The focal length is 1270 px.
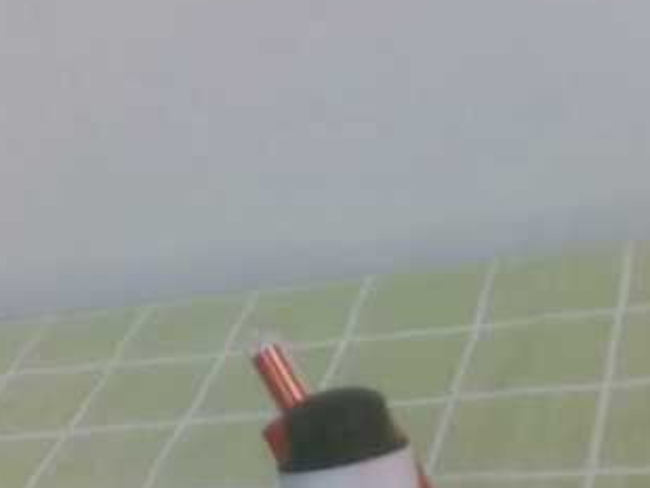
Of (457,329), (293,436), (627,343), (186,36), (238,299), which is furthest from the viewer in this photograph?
(238,299)

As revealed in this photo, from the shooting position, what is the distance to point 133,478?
41.1 cm

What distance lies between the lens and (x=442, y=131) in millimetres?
461

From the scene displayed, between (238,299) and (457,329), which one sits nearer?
(457,329)

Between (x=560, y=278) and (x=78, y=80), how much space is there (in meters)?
0.19

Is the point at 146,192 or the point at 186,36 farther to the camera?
the point at 146,192

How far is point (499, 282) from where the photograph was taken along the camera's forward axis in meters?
0.46

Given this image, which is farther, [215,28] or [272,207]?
[272,207]

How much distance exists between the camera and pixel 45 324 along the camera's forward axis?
531 mm

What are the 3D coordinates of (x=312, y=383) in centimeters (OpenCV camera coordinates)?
(-0.4, 4.8, 43.1)

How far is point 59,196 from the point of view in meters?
0.52

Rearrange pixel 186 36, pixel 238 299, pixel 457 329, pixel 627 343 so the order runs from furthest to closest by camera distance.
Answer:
pixel 238 299
pixel 186 36
pixel 457 329
pixel 627 343

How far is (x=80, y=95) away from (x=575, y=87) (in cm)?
18.5

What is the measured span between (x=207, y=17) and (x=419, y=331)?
0.441 ft

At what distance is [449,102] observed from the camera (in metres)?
0.45

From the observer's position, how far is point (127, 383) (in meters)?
0.47

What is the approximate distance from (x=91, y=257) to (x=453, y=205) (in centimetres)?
15.7

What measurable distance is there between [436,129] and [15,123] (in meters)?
0.17

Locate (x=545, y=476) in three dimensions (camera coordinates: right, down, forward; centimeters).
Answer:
(6.3, 6.7, 35.9)

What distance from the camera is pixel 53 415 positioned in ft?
1.52

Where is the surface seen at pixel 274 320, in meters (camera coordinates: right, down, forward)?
(-0.019, 0.029, 0.478)

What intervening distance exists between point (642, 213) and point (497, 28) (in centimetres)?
8.6

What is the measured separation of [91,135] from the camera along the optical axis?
50.0 centimetres
